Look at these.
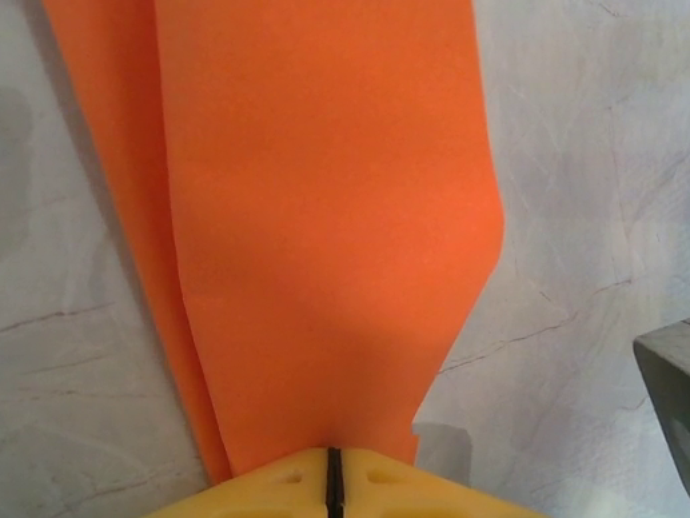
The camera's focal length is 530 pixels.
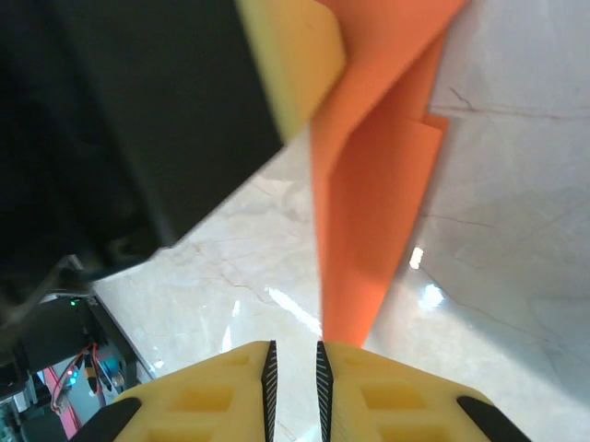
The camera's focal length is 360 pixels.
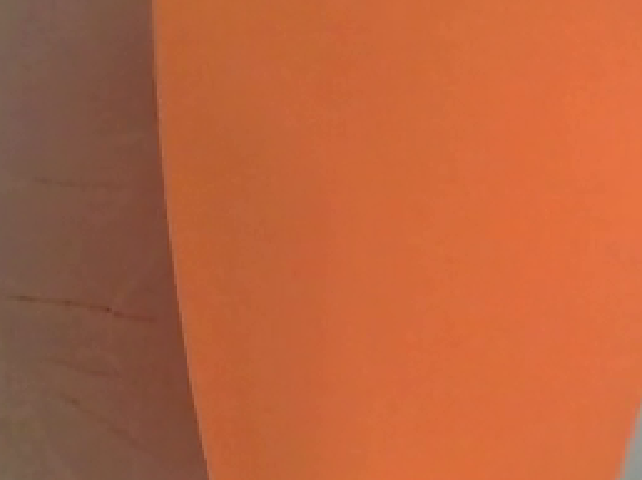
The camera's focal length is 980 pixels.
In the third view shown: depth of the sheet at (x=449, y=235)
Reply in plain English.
12.9 cm, roughly.
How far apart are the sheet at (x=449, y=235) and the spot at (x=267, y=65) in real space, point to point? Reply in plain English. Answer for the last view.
Just about 3.6 cm.
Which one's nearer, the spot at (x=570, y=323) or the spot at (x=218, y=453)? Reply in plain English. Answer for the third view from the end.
The spot at (x=218, y=453) is nearer the lens.
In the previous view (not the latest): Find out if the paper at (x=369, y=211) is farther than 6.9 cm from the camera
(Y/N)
Y
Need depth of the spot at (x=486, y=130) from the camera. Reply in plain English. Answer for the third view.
Maybe 12.9 cm.
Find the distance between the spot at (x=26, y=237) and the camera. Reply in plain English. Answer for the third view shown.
The spot at (x=26, y=237) sits about 9.4 cm away.
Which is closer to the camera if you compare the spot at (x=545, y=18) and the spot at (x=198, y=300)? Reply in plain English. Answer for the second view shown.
That would be the spot at (x=545, y=18).
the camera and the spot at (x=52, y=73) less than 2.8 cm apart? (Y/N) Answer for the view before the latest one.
N
